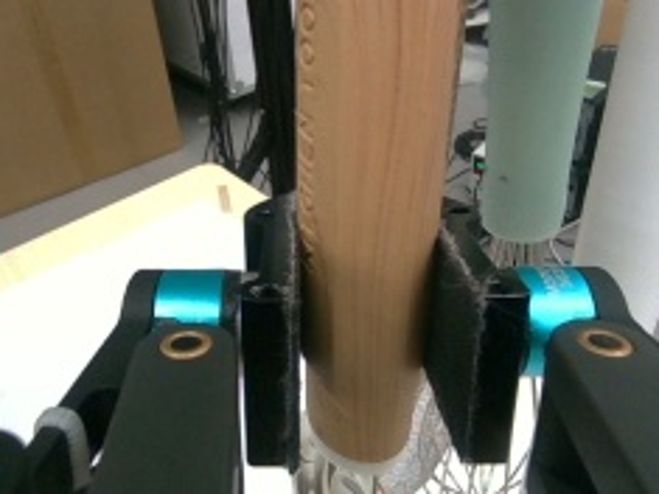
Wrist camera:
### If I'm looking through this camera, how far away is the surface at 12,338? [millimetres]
565mm.

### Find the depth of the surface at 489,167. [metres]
0.157m.

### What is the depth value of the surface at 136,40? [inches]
75.1in.

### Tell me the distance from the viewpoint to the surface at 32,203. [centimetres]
195.2cm.

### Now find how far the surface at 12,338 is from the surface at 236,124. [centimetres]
178.0cm.

